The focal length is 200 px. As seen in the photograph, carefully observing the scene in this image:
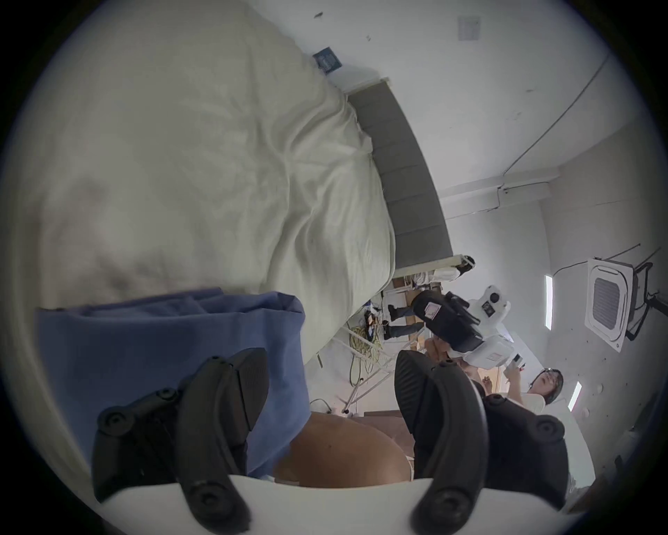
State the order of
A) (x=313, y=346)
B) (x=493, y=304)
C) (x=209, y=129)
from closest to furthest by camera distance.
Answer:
(x=209, y=129)
(x=493, y=304)
(x=313, y=346)

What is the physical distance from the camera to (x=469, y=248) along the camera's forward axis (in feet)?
15.027

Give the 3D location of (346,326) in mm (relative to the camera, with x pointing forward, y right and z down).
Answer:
(1485, 92, 451)

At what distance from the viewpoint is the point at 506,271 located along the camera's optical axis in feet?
13.563

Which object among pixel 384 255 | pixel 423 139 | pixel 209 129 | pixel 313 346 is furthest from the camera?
pixel 423 139

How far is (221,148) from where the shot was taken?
17.5 cm

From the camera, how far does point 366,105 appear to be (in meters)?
0.887

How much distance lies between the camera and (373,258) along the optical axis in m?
0.664

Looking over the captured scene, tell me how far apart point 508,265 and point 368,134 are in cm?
568.6

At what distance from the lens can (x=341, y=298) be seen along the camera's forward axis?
394mm

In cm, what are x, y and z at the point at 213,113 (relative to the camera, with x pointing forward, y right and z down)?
(15.9, -14.7, -18.7)

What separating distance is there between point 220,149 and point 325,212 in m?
0.245

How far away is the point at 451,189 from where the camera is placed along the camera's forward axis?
403.5 centimetres

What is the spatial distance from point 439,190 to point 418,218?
427.4 cm

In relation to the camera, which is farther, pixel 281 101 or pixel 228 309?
pixel 281 101

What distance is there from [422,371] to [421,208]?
0.935 m

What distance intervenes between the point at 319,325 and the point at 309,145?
14.26 inches

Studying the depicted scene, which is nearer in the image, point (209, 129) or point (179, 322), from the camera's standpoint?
point (179, 322)

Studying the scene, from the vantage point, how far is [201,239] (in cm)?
15.2

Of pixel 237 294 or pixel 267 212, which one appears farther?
pixel 267 212

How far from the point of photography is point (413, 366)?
0.085 m

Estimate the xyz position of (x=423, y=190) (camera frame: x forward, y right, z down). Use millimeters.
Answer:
(847, 432, -376)

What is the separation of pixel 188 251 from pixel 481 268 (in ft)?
19.731
